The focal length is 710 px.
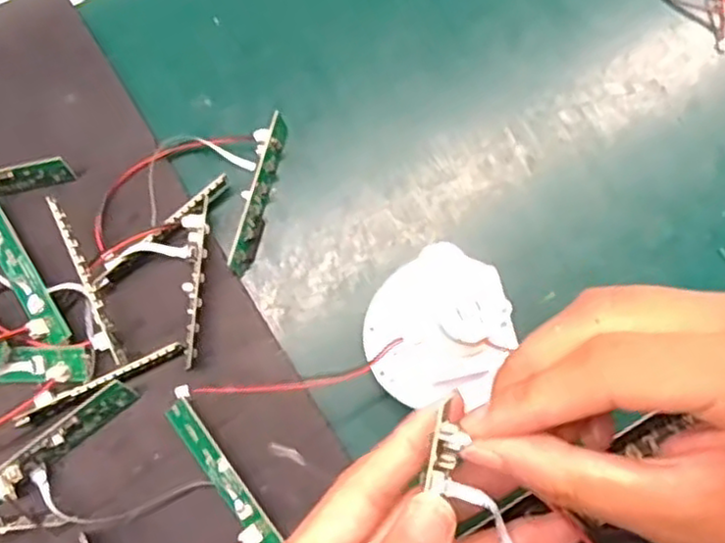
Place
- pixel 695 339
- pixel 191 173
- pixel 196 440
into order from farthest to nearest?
1. pixel 191 173
2. pixel 196 440
3. pixel 695 339

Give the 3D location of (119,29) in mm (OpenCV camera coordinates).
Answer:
(-132, -131, 379)

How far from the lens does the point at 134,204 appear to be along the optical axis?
1.168ft

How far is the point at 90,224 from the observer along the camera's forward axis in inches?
13.77

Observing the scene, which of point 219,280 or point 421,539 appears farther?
point 219,280

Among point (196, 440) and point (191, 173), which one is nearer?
point (196, 440)

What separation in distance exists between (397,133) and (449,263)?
0.338 feet

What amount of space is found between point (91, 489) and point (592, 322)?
24.8 centimetres

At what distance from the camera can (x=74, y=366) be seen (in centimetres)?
33.0

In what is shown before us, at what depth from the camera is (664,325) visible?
0.20 meters

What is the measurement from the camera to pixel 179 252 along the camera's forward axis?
13.59 inches

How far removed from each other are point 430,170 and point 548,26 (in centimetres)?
10.7

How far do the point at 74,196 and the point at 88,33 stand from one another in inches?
3.69

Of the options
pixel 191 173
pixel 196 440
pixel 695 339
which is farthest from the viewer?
pixel 191 173

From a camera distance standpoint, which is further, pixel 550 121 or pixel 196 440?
pixel 550 121

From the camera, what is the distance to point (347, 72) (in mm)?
380

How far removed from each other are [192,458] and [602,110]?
0.28 metres

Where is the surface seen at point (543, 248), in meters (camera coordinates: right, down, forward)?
(0.093, -0.012, 0.368)

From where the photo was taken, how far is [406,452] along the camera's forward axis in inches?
9.20

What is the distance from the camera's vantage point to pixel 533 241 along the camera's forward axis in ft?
1.21

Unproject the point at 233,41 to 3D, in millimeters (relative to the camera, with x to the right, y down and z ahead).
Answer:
(-71, -125, 384)

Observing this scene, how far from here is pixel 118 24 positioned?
0.38m

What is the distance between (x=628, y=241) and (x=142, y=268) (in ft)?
0.81
